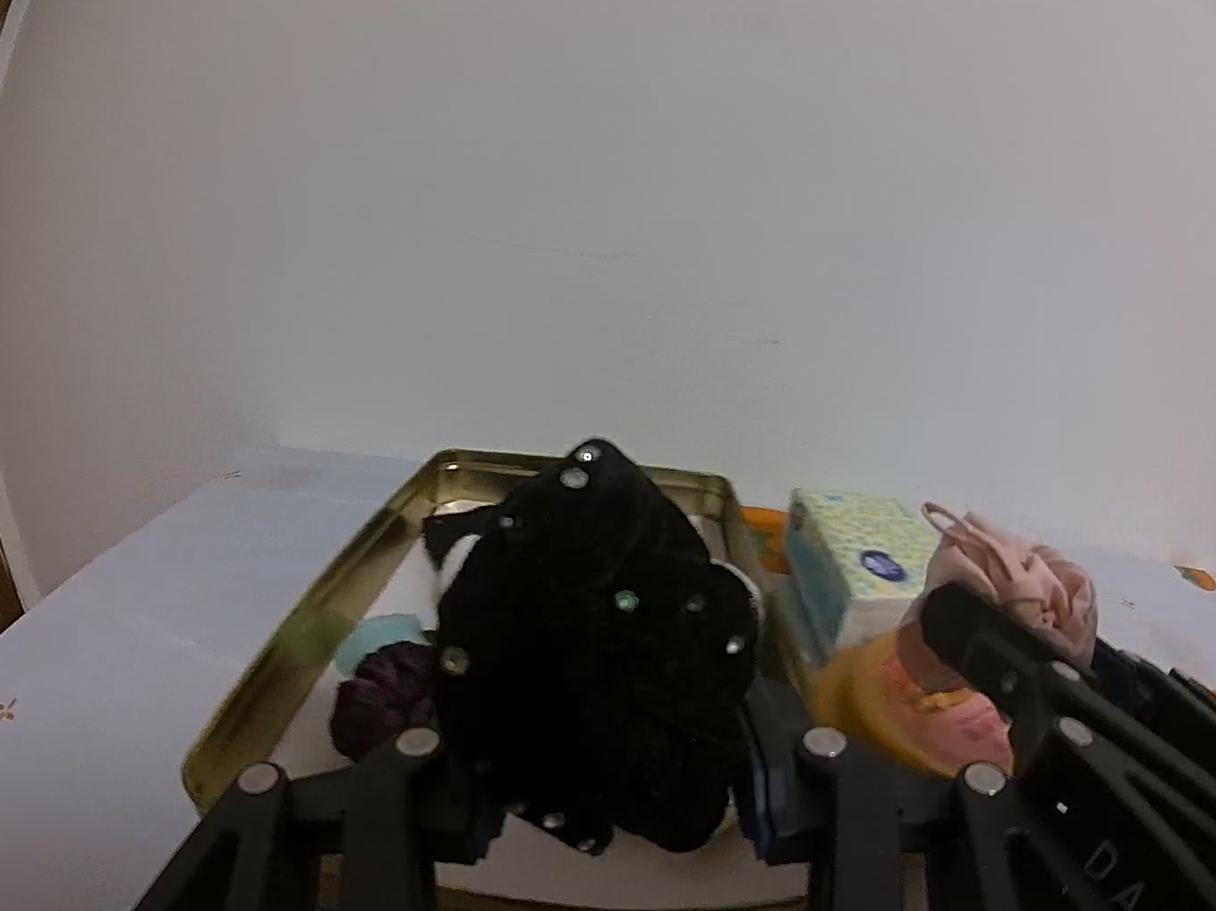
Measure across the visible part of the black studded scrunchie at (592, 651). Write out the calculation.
Actual size: about 5.1 cm
Opposite edges: (435, 655), (759, 639)
Apparent size = sqrt((759 - 435)^2 + (655 - 639)^2) = 324 px
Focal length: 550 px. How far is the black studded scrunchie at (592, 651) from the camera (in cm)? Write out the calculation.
Depth = focal length * actual size / apparent size = 550 * 5.1 / 324 = 8.7 cm
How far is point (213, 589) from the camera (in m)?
0.252
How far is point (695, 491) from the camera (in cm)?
35.4
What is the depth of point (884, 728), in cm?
15.4
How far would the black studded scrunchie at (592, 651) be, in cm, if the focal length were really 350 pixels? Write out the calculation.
Depth = focal length * actual size / apparent size = 350 * 5.1 / 324 = 5.5 cm
